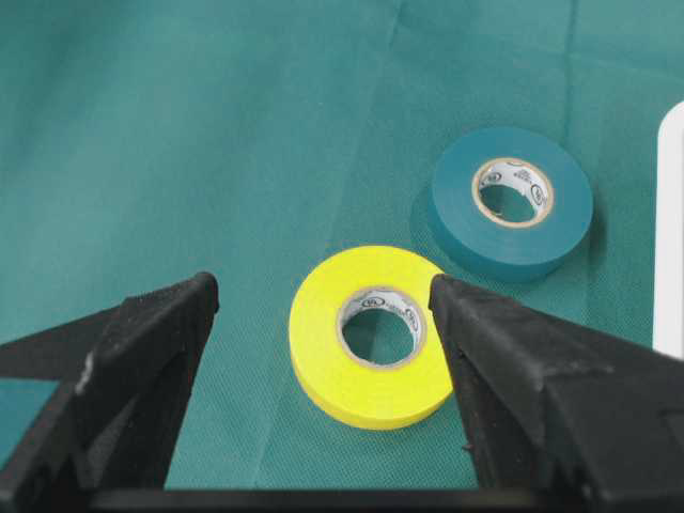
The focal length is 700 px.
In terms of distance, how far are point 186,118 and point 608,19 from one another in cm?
24.2

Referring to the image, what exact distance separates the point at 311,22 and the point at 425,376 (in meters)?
0.214

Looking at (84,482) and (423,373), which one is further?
(423,373)

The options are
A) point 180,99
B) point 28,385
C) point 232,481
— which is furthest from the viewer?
point 180,99

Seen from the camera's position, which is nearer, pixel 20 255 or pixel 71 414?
pixel 71 414

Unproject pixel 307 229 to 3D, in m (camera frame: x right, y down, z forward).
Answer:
(-0.014, -0.017, 0.322)

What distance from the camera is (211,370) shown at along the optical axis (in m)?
0.289

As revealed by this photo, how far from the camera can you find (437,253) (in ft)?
1.048

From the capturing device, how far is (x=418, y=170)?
13.38 inches

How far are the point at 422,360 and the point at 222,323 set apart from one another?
0.287ft

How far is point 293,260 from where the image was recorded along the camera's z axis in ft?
1.032

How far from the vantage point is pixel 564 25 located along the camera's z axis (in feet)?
1.274

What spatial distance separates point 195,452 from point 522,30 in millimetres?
282

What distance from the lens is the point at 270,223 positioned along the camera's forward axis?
323mm

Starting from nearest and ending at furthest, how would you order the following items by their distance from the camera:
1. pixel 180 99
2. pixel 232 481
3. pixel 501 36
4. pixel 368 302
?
1. pixel 232 481
2. pixel 368 302
3. pixel 180 99
4. pixel 501 36

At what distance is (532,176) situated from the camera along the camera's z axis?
32.3 centimetres

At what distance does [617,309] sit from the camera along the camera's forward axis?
31.0cm

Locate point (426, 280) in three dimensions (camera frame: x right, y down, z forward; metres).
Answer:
(0.038, 0.006, 0.291)

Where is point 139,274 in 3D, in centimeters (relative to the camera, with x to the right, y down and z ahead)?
(-8.8, 0.3, 30.8)

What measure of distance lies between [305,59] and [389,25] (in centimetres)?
5.3

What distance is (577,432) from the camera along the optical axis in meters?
0.086

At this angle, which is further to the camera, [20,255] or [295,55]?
[295,55]

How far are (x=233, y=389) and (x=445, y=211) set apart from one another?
4.73 inches
